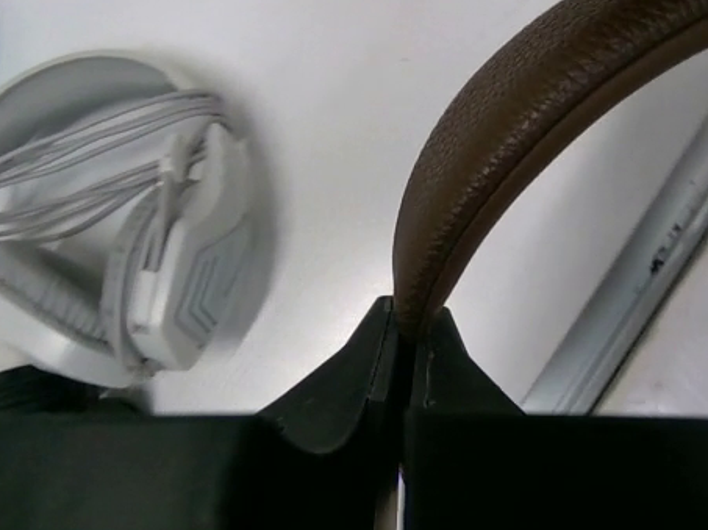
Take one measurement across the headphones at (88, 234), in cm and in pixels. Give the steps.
Real size ~ 20.0 cm
Opposite edges: (44, 368), (147, 58)
Size in the image = sqrt((147 - 44)**2 + (368 - 58)**2) = 327 px
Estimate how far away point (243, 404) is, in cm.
41.9
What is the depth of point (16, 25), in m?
0.450
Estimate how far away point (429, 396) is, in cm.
8.8
